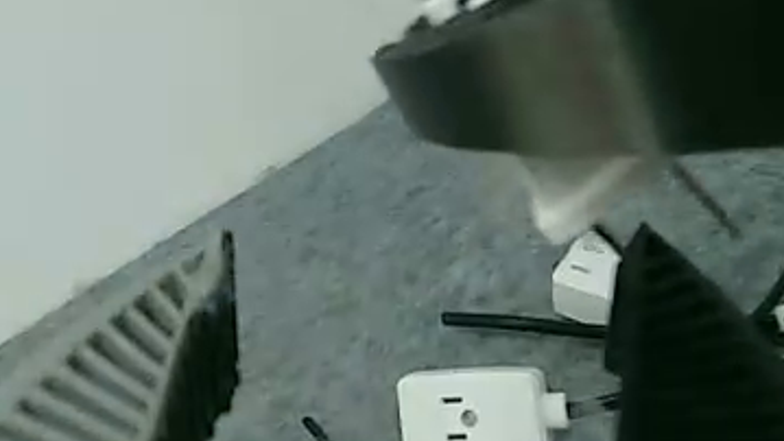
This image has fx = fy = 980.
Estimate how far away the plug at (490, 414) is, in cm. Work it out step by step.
Real size ≈ 5.6 cm
Edge pixels: (401, 419), (567, 411)
Apparent size = √((567 - 401)² + (419 - 411)²) = 166 px
Distance from the camera = focal length × real size / apparent size = 980 × 5.6 / 166 = 33.1 cm
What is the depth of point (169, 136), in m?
0.537
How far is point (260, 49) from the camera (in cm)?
55.4
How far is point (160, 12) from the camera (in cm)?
51.9
